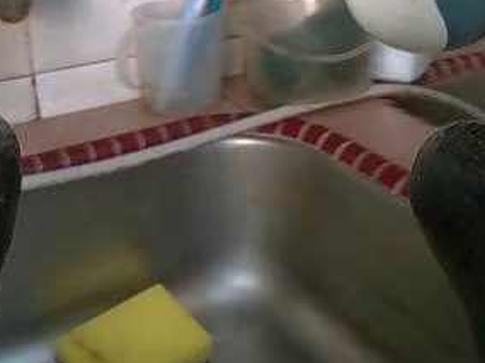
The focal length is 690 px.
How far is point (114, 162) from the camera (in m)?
0.486
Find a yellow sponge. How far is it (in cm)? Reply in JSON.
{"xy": [143, 345], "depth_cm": 48.7}
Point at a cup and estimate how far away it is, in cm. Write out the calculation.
Position in the image: (174, 51)
Endpoints: (169, 0), (169, 115)
Span in the image = 115 - 0 = 115 px
Actual span: about 9.0 cm
Distance from the camera = focal length * actual span / span in the image = 690 * 9.0 / 115 = 54.0 cm
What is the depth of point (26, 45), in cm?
52.5
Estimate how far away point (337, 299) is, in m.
0.493
